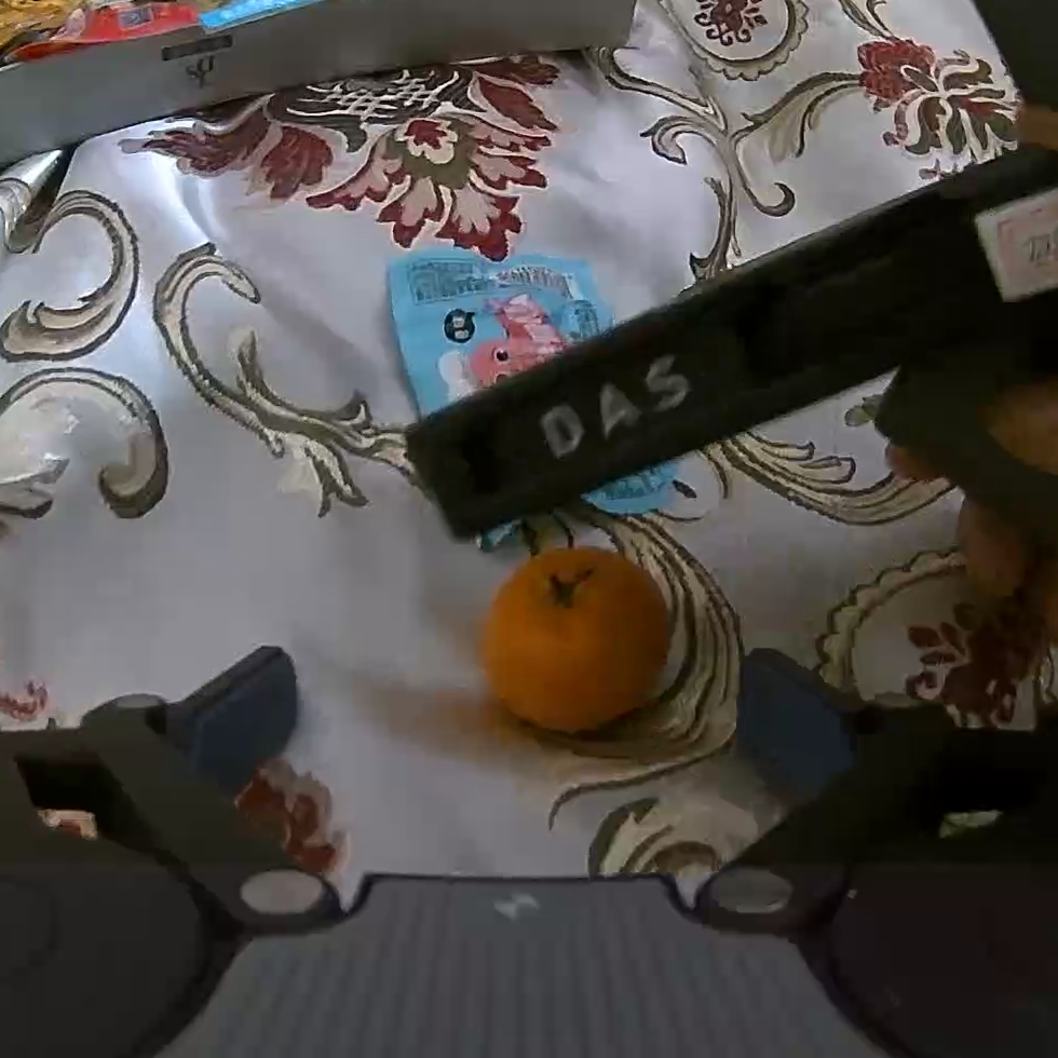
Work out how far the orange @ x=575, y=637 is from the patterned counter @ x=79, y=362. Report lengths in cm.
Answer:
13.0 cm.
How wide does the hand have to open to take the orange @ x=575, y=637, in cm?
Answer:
3.6 cm.
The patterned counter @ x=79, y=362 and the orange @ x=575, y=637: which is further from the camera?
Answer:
The patterned counter.
